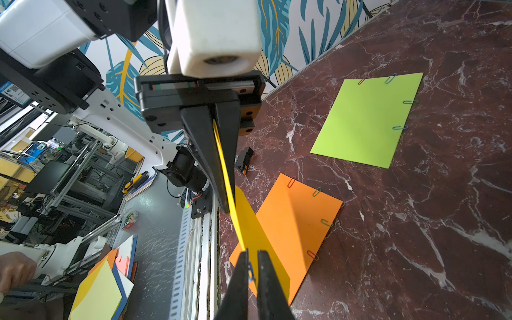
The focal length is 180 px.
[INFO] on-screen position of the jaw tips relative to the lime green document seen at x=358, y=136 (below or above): below
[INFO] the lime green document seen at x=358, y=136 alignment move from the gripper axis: right 21.4 centimeters, down 3.9 centimeters
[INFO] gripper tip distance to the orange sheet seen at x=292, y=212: 28.0 centimeters
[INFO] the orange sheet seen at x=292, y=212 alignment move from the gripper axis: right 7.9 centimeters, down 16.3 centimeters
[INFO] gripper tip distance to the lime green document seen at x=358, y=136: 35.8 centimeters
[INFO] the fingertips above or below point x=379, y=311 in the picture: above
